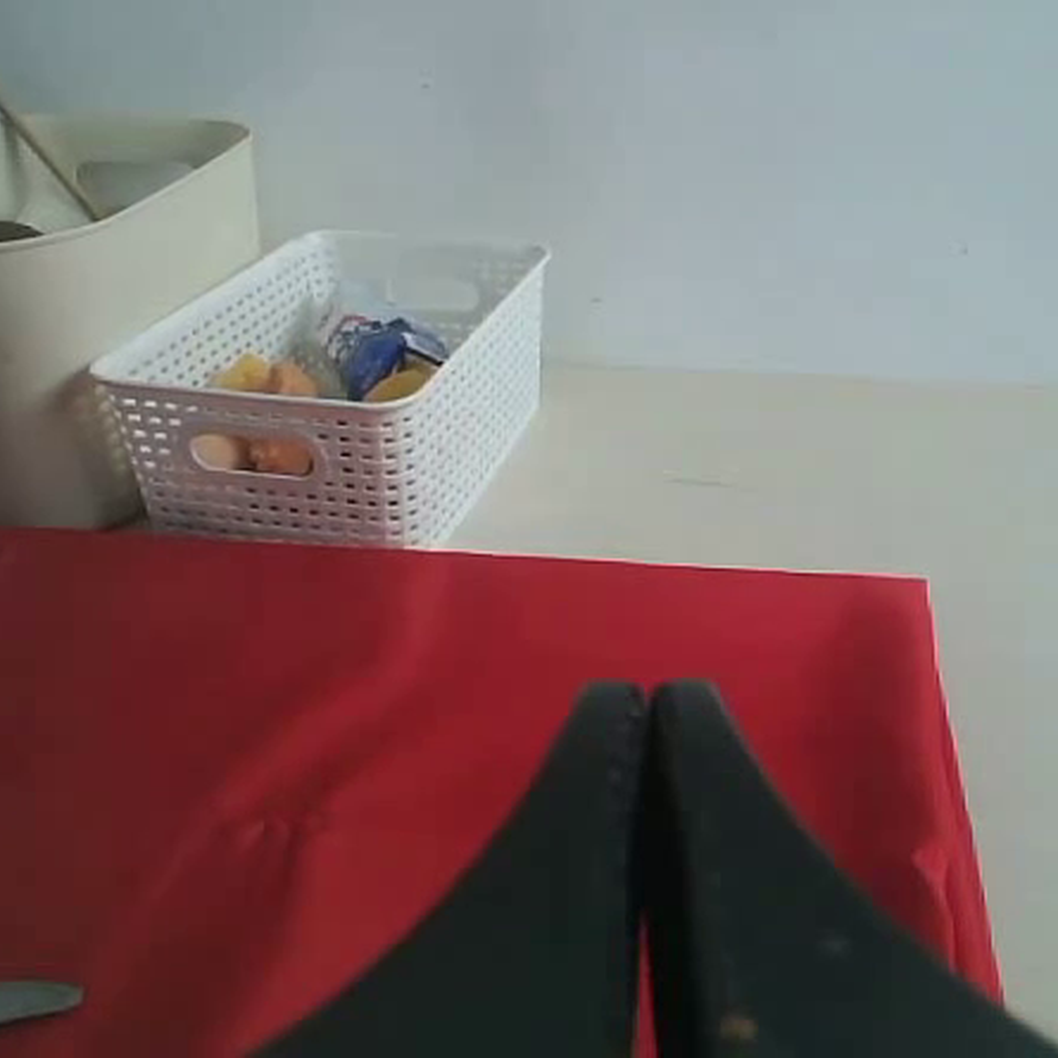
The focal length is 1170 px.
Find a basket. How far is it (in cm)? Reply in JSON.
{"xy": [398, 474], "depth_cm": 48.3}
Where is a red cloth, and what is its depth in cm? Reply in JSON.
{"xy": [193, 771], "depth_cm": 39.1}
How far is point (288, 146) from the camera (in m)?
0.681
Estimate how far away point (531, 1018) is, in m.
0.063
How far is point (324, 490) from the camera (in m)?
0.489
